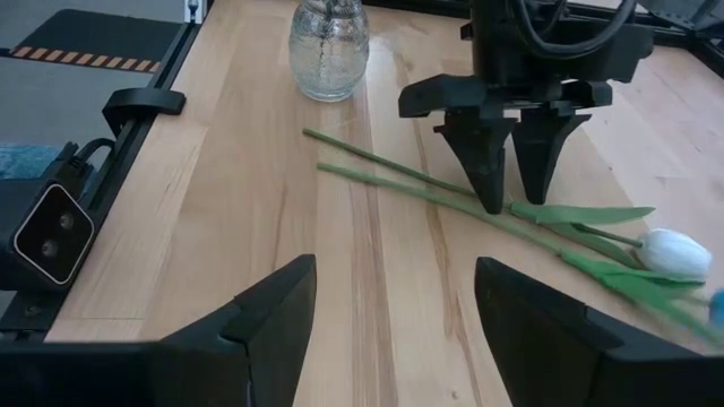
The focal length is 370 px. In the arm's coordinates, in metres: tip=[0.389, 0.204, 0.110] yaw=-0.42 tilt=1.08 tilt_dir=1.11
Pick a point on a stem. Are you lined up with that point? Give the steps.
Stem: at (631, 242)
Going straight down, the gripper lands at: (366, 382)
Offset right in the picture ≈ 0.213 m
Offset up in the picture ≈ 0.110 m
Picture right, in the arm's axes = (cos(yaw), sin(yaw)) = (cos(-0.42), sin(-0.42)) = (0.913, -0.408)
Picture up, in the arm's axes = (-sin(yaw), cos(yaw)) = (0.408, 0.913)
Move = offset right * picture right + offset up * picture up = 0.213 * (0.913, -0.408) + 0.110 * (0.408, 0.913) = (0.239, 0.014) m
New position = tip + move = (0.389, 0.204) + (0.239, 0.014) = (0.628, 0.218) m
Length of the move = sqrt(0.239^2 + 0.014^2) = 0.239 m
Lined up (within 0.02 m)? 0.239 >= 0.02, so no
